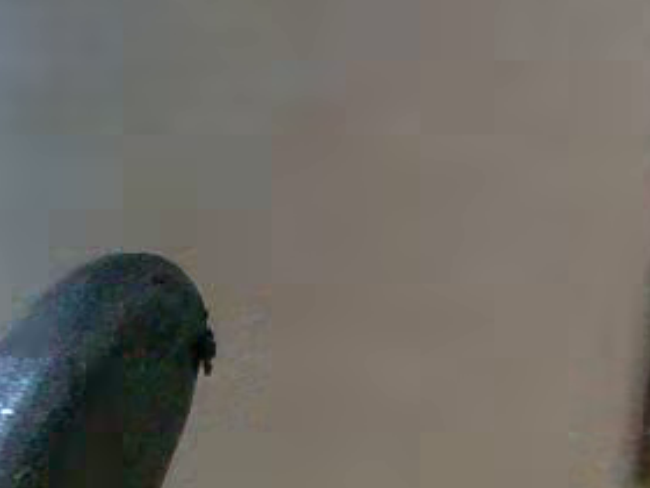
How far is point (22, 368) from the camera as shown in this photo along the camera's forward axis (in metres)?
0.07

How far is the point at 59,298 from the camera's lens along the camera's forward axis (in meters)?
0.09

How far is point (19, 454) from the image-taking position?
6.7 cm

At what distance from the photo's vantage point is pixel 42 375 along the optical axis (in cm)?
7.4

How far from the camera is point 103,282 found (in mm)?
90
